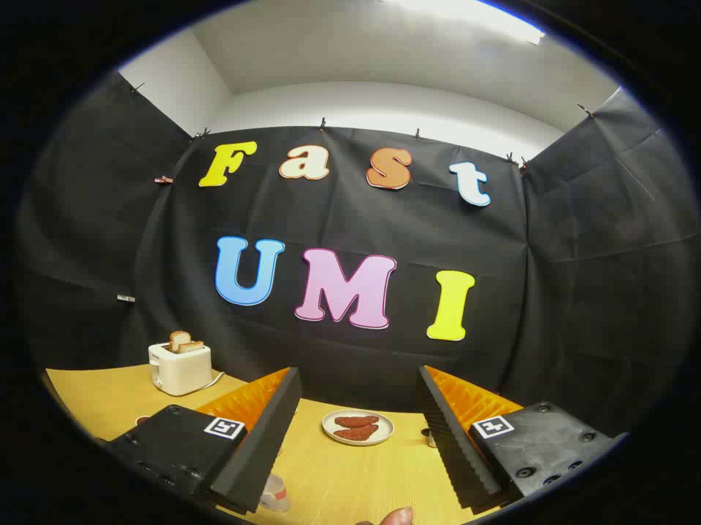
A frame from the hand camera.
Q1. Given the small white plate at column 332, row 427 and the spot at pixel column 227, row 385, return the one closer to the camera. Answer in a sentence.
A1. I'd say the small white plate at column 332, row 427.

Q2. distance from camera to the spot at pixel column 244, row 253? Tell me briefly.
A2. Estimated at 91.4 centimetres.

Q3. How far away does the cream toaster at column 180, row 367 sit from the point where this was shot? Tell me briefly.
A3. About 49.9 centimetres.

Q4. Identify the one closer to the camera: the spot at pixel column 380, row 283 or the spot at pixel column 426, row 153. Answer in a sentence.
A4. The spot at pixel column 380, row 283 is closer to the camera.

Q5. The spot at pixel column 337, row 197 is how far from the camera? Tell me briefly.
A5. Looks like 93.6 centimetres.

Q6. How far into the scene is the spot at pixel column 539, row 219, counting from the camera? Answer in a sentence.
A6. It's roughly 79.7 centimetres from the lens.

